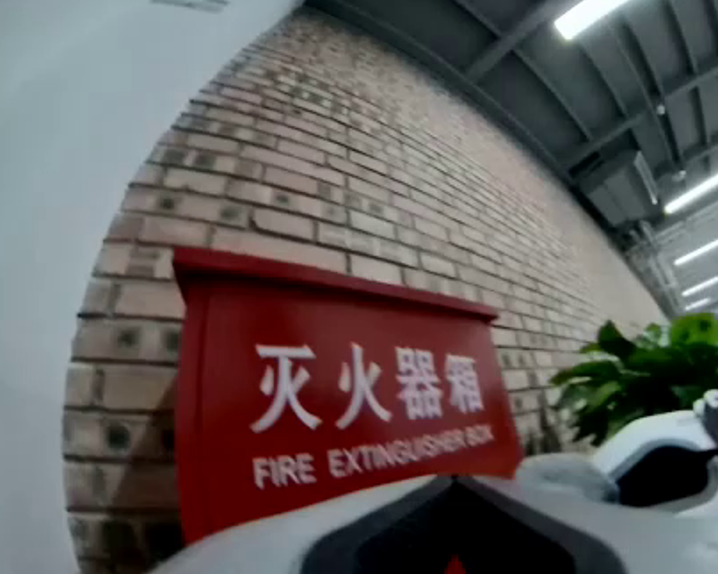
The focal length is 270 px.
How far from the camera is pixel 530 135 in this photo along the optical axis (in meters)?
2.04

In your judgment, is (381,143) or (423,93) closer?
(381,143)

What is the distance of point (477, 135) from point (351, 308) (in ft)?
5.20

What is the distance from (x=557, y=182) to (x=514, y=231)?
1867 mm

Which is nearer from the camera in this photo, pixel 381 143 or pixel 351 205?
pixel 351 205

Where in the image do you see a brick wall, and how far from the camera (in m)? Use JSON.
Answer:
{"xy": [326, 160], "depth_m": 0.667}

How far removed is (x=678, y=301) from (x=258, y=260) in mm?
5609

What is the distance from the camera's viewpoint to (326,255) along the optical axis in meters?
0.53

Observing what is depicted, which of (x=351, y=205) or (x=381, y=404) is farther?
(x=351, y=205)

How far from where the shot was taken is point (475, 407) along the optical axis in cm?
24.4

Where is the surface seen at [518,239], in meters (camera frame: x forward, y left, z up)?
(0.965, -0.620, 0.219)

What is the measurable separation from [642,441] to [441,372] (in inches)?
7.39

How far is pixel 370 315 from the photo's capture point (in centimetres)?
25.2

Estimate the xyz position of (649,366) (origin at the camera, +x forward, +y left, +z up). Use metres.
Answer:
(0.274, -0.492, -0.117)

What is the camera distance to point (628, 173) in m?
1.86

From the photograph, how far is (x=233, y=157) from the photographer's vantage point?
0.55 m

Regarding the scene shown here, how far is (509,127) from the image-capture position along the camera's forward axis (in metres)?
2.04

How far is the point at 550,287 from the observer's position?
0.92 metres
